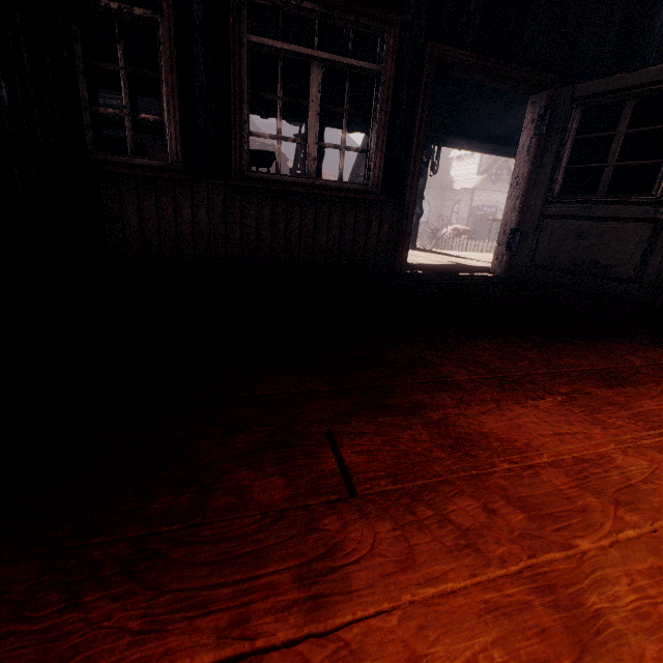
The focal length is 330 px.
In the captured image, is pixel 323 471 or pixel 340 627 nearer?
pixel 340 627

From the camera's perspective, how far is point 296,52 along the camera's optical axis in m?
3.05

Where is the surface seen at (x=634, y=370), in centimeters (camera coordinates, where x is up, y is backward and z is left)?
(-19, -160, -146)

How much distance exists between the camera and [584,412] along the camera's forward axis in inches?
45.1

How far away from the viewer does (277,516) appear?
0.67 metres

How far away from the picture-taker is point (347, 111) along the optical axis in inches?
133

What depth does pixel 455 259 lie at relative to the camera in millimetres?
6477

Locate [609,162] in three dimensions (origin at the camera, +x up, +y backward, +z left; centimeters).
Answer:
(180, -353, -296)

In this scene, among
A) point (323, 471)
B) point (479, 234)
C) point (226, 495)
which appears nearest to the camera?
point (226, 495)

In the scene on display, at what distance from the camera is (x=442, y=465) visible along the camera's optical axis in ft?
2.77

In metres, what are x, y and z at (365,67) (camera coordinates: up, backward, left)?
(2.58, -3.25, -0.33)

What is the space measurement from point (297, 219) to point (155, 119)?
4.95 ft

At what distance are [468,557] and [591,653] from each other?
188 mm

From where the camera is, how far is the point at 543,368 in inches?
60.3

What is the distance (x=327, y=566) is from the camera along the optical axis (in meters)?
0.58

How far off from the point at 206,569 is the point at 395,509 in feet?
1.24

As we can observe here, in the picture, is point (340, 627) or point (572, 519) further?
point (572, 519)

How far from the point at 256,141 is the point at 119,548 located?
254 ft

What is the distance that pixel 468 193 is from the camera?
2923 cm

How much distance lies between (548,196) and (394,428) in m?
4.34

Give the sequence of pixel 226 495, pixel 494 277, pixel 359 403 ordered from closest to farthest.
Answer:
pixel 226 495
pixel 359 403
pixel 494 277

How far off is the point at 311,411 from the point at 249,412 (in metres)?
0.19

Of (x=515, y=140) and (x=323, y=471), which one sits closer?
(x=323, y=471)
